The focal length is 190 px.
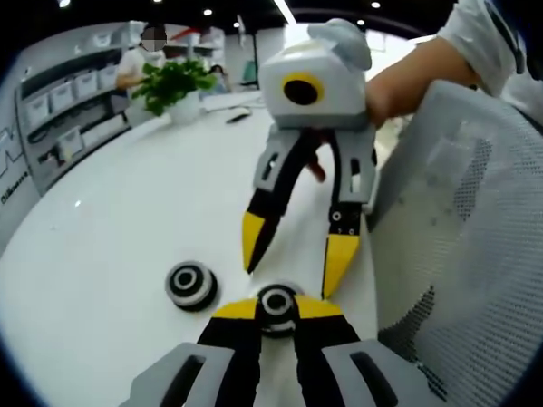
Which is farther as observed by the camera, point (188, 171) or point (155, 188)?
point (188, 171)

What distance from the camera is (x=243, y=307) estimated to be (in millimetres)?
94

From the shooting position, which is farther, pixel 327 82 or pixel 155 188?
pixel 155 188

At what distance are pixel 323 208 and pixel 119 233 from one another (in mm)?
275

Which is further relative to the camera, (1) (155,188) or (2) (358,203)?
(1) (155,188)

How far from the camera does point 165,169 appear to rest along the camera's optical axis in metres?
0.343

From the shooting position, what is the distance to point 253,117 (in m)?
0.611

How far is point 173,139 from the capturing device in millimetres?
519

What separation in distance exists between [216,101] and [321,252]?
4.368 feet

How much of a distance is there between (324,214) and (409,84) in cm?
20.9

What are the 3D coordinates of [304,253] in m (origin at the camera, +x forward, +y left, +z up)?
(0.173, -0.030, -0.046)

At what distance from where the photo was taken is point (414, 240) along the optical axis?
155mm

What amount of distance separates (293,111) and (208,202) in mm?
165

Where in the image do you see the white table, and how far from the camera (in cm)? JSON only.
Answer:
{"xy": [114, 249], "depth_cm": 18.1}

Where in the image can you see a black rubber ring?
[276,302]

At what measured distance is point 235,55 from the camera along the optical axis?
3594mm

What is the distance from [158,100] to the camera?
0.570 m

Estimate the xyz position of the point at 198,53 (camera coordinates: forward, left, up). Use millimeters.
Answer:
(2681, 1414, 2895)

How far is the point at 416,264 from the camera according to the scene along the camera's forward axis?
14.1 centimetres
